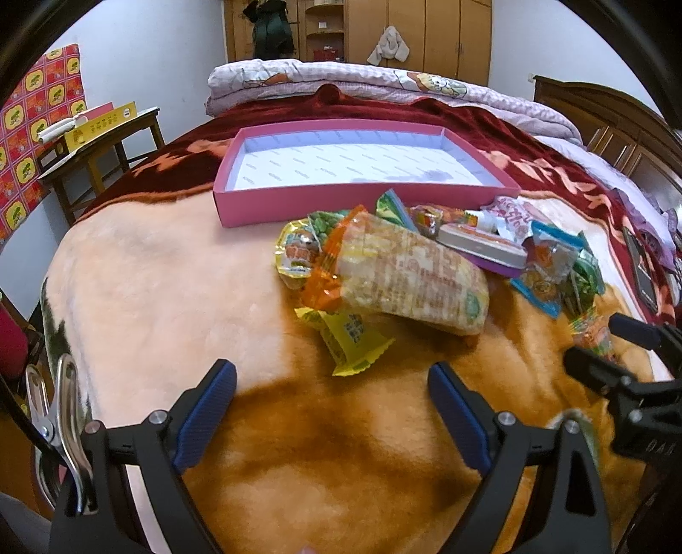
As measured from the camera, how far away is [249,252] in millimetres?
172

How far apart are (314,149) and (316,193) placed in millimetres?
148

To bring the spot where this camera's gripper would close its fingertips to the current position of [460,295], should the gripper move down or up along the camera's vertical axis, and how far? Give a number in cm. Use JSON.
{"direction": "up", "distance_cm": 3.3}

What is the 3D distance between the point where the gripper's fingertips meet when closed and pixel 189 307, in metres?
0.09

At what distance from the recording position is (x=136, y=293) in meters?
0.16

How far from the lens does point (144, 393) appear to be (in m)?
0.11

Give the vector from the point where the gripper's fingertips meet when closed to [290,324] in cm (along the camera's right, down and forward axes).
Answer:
(-2.1, -1.7, 0.7)

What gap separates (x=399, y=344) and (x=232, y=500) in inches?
4.40

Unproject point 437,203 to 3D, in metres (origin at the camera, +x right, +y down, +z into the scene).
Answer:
(0.088, -0.072, 0.194)

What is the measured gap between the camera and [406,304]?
0.349ft

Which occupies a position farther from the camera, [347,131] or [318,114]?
[318,114]

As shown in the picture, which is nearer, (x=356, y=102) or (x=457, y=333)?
(x=457, y=333)

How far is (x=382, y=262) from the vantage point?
106 millimetres

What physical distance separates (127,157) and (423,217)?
1801mm

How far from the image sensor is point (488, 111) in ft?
1.86

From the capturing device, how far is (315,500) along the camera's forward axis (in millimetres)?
82

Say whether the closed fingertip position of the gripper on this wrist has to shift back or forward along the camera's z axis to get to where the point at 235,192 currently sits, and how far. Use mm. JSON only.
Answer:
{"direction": "forward", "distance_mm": 34}

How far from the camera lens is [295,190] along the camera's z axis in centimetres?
17.0

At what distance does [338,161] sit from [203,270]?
0.19 meters

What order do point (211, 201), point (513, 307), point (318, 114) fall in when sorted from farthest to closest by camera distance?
point (318, 114)
point (211, 201)
point (513, 307)

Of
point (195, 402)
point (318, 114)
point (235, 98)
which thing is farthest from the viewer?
point (235, 98)

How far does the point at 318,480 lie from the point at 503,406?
0.10 metres

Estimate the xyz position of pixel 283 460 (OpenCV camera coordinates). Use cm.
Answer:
(-2.0, 7.2, 9.3)

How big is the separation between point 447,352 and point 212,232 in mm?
185

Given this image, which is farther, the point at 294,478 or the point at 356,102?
the point at 356,102

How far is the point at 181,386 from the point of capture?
11.2cm

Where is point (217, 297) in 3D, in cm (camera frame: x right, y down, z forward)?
(-6.8, 0.3, 14.9)
